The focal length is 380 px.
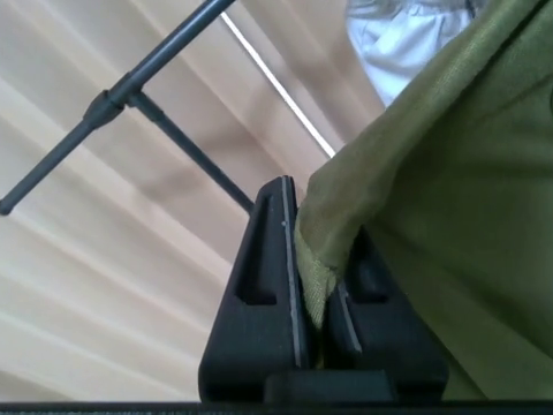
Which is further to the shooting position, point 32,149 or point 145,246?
point 145,246

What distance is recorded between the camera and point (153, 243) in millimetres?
983

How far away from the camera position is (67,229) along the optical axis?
35.94 inches

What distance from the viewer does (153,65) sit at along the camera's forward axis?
0.456 m

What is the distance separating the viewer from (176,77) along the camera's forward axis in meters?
0.760

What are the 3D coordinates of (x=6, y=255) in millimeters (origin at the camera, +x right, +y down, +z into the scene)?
(-678, 120, 924)

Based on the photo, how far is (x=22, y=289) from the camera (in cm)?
99.5

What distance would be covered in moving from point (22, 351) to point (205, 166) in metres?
0.952

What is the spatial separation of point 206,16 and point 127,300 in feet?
2.921

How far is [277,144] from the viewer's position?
881 mm

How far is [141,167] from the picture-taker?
0.853m

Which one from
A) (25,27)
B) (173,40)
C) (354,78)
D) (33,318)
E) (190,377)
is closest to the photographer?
(173,40)

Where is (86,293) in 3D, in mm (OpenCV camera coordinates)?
(-535, 242, 1044)

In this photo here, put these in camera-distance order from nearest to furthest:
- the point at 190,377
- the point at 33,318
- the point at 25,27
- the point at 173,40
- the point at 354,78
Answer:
the point at 173,40, the point at 25,27, the point at 354,78, the point at 33,318, the point at 190,377

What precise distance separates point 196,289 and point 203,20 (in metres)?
0.827

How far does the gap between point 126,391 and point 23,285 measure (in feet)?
1.943

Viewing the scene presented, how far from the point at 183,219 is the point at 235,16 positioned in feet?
1.610

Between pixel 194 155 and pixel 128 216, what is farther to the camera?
pixel 128 216

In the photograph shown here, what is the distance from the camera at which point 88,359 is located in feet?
3.957

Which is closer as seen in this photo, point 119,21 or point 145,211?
point 119,21

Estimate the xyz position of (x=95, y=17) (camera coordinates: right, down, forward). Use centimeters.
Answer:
(-32.7, -34.1, 66.8)

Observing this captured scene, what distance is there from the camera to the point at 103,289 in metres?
1.046

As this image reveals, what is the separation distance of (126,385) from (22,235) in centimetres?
71.1
